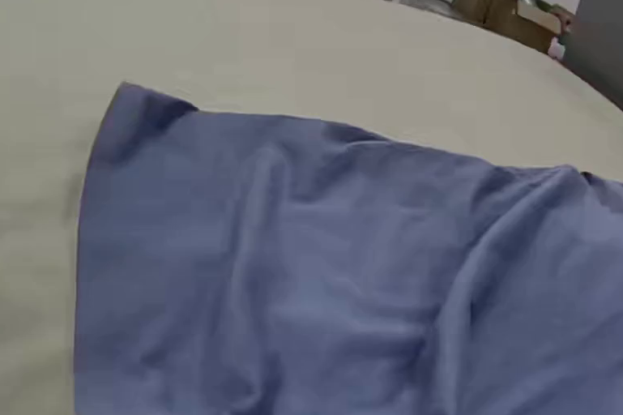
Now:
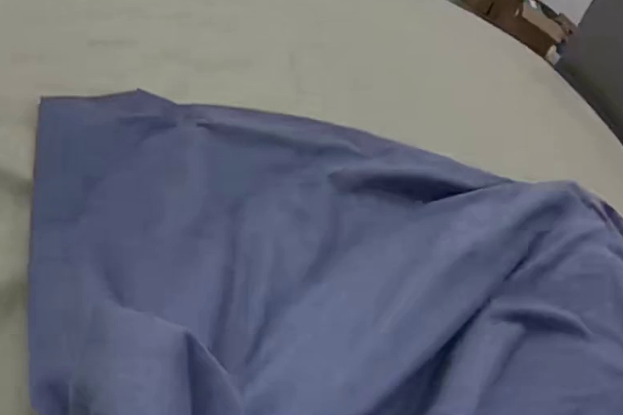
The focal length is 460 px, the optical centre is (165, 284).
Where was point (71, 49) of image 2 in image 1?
[77, 132]
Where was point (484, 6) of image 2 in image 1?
[479, 13]
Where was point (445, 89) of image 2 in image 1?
[464, 112]
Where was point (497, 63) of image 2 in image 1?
[508, 72]
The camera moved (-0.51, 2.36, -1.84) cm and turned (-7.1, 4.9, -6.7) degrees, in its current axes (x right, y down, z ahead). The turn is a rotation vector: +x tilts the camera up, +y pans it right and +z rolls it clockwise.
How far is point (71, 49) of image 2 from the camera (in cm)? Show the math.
Same point in image 1: (77, 132)
Lens distortion: too large to triangulate
Depth: about 36.2 cm
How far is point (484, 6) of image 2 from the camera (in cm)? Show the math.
Same point in image 1: (479, 13)
Lens distortion: too large to triangulate
Depth: about 397.1 cm
